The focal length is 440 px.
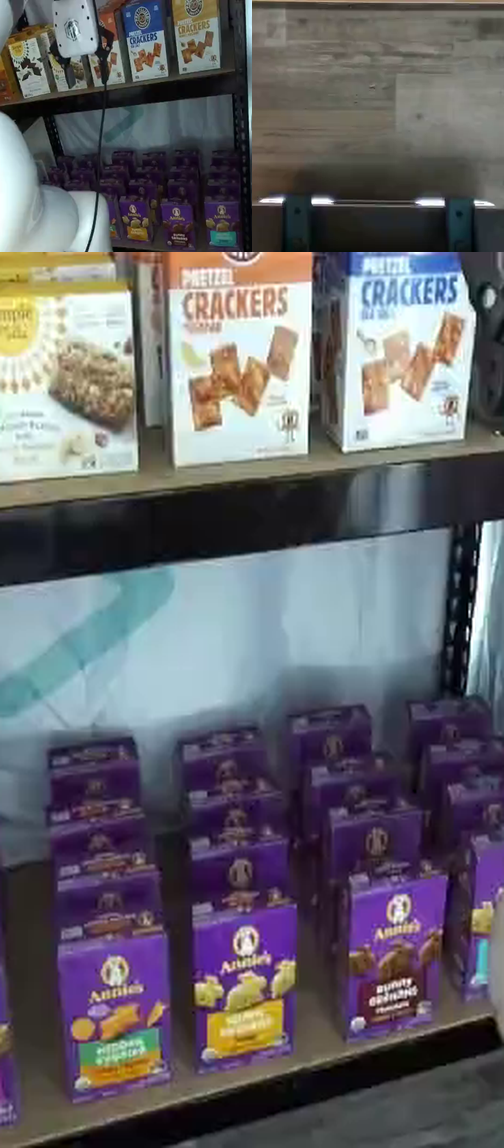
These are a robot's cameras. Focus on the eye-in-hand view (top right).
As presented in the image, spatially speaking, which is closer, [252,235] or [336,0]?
[252,235]

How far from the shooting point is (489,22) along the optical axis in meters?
1.018

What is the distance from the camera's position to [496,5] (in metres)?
1.019

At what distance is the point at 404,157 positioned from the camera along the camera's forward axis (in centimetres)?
100.2

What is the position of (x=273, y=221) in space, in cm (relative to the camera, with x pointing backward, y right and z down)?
(-64.4, -15.5, 14.1)

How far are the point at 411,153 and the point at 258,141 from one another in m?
0.347

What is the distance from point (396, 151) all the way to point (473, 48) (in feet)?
0.930

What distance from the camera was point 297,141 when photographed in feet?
3.255

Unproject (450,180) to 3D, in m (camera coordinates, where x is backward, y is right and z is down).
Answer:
(-1.005, 0.160, 0.123)

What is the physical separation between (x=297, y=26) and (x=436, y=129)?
0.387 m

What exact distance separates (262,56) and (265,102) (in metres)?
0.103

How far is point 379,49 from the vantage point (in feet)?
3.300

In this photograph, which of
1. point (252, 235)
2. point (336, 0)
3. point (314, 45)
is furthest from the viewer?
point (314, 45)

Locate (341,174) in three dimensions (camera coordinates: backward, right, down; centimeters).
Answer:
(-99.5, -8.2, 10.9)

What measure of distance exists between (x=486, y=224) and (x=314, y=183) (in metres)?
0.446

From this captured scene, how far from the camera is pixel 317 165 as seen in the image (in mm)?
993

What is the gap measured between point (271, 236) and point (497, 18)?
0.692m

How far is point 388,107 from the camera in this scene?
1003mm

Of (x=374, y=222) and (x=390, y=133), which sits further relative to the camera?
(x=390, y=133)

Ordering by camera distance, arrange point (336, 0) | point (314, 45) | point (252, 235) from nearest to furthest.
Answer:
point (252, 235) → point (336, 0) → point (314, 45)

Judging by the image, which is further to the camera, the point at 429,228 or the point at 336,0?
the point at 336,0

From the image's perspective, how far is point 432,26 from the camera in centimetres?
101.2

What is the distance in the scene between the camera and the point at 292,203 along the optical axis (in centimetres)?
63.5
